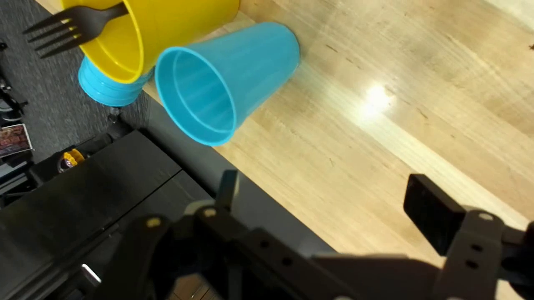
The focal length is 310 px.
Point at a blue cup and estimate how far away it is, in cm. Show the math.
Position in the image: (263, 70)
Opposite edges: (219, 36), (243, 122)
Size in the image = √((243 − 219)² + (122 − 36)²) = 89 px
Physical size ≈ 6.3 cm
Depth = focal length × physical size / size in the image = 310 × 6.3 / 89 = 21.9 cm
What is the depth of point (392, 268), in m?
0.090
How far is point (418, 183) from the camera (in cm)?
14.8
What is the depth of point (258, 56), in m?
0.224
